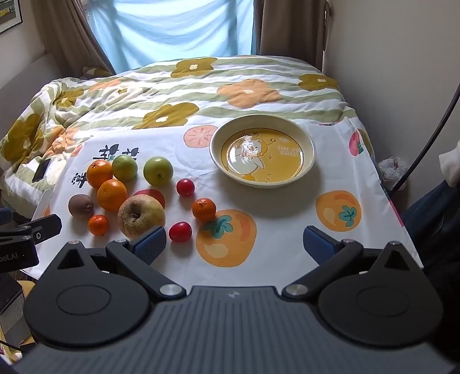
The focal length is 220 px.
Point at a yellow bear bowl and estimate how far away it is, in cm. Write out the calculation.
Pixel: (262, 151)
Edge pixels: (210, 146), (315, 156)
Apparent size = √((315 - 210)² + (156 - 146)²) = 105 px
Physical size ≈ 19.3 cm
Distance = focal length × physical size / apparent size = 220 × 19.3 / 105 = 40.4 cm
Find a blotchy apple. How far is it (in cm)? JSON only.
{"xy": [141, 212], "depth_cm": 27.7}
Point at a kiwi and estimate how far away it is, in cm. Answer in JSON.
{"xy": [80, 204], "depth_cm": 31.3}
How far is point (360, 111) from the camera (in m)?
0.984
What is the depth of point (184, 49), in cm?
142.5
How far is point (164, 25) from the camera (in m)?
1.258
